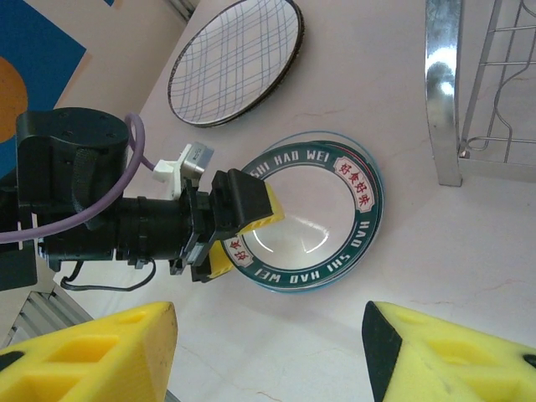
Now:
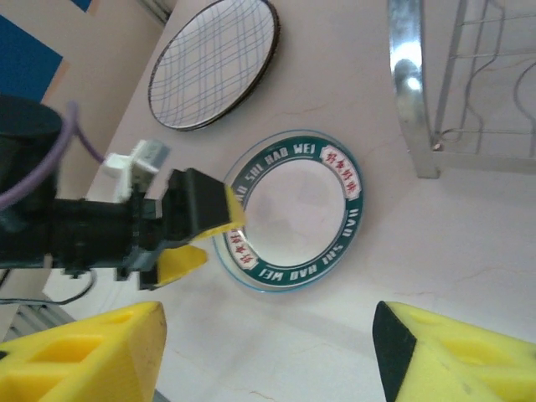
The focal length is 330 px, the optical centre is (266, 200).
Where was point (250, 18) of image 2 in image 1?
[275, 18]
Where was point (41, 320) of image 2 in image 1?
[51, 307]
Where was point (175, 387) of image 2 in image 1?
[181, 382]
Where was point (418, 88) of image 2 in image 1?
[450, 92]
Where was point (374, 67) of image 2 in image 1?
[399, 71]
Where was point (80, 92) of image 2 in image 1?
[101, 84]
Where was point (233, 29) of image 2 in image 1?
[256, 28]
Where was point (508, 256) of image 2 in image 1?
[533, 270]
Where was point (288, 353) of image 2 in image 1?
[298, 356]
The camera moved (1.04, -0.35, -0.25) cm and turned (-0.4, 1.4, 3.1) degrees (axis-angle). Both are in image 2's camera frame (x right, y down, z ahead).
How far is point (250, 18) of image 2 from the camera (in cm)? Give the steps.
Match in image 1: (275, 18)
Lens distortion: small
With the camera's turn undone = (275, 18) rotated by (0.4, -1.4, -3.1) degrees = (257, 15)
Disparity in x = 257 - 250 = 7 px, too small to triangulate
Depth ≈ 53.4 cm
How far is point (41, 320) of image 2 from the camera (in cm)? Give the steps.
Match in image 1: (51, 307)
Lens distortion: small
With the camera's turn undone = (51, 307) rotated by (0.4, -1.4, -3.1) degrees = (46, 318)
Disparity in x = 46 - 41 = 5 px, too small to triangulate
Depth ≈ 61.7 cm
